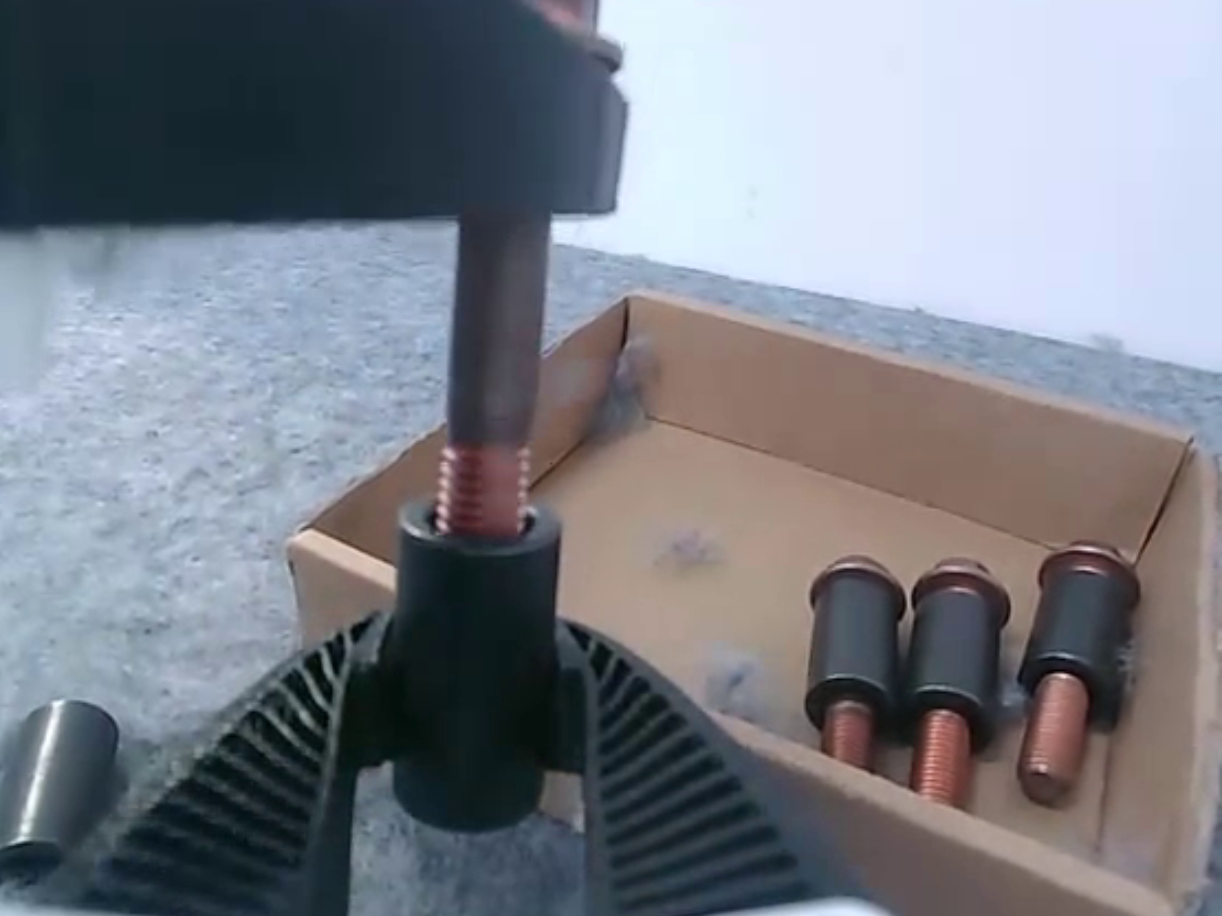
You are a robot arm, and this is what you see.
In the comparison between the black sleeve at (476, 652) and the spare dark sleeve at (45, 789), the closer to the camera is the black sleeve.
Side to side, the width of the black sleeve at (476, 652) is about 2.1 centimetres.
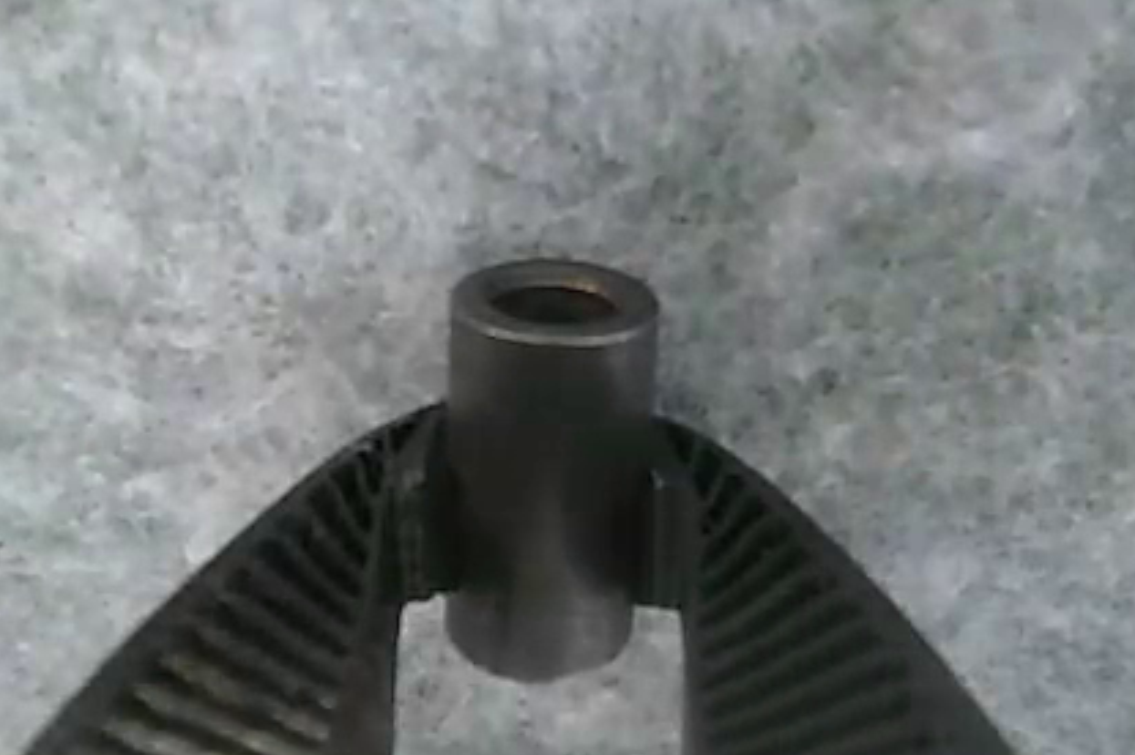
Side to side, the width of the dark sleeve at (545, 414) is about 1.8 centimetres.
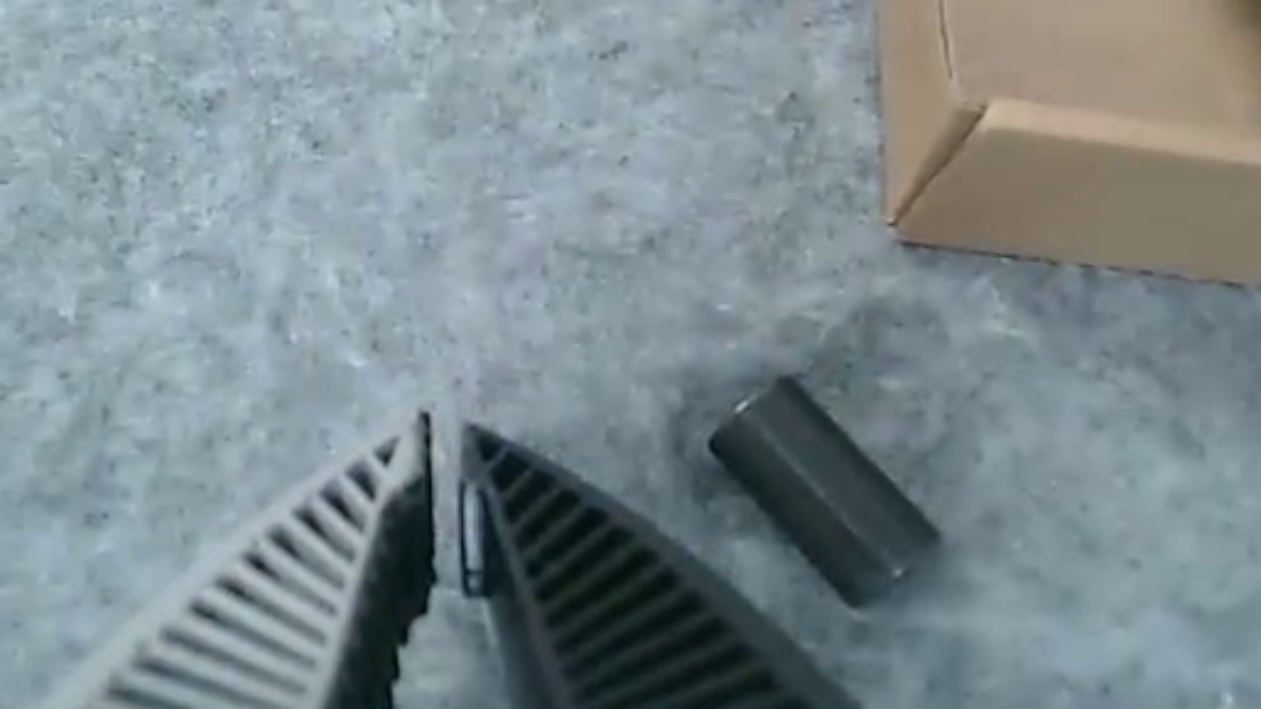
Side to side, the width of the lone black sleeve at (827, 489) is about 1.7 centimetres.
